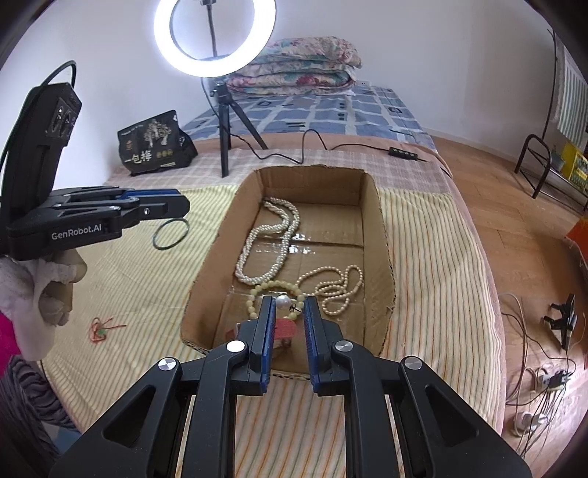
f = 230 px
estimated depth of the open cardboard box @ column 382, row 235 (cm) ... 21.7
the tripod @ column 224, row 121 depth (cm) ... 40.4
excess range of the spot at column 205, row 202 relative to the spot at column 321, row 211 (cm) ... 5.7
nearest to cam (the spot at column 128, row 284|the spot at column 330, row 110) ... spot at column 128, row 284
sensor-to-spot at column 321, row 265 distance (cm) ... 26.7
